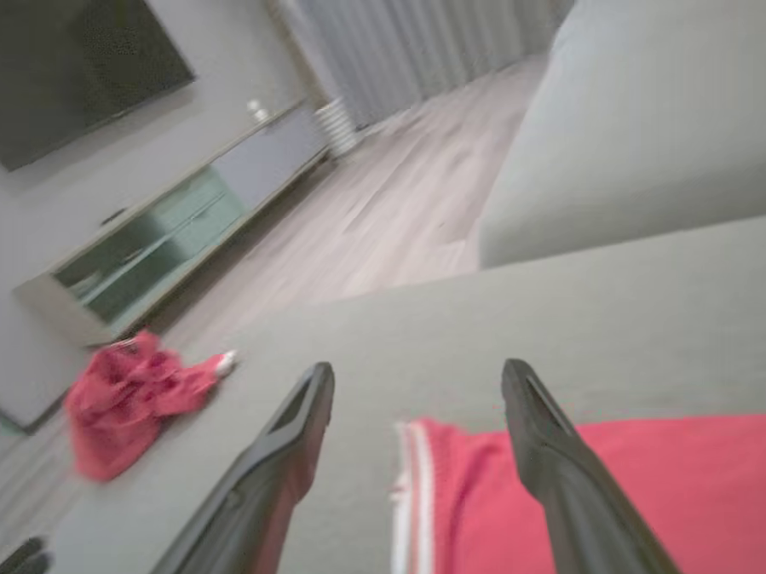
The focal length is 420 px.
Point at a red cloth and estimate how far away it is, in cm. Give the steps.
Pixel: (135, 386)
Endpoints: (97, 352), (160, 427)
Apparent span = √((160 - 97)² + (427 - 352)²) = 98 px
Physical span ≈ 10.7 cm
Depth = focal length · physical span / apparent span = 420 · 10.7 / 98 = 45.9 cm
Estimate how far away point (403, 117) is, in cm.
357.2
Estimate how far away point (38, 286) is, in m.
1.720
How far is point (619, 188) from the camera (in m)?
0.517
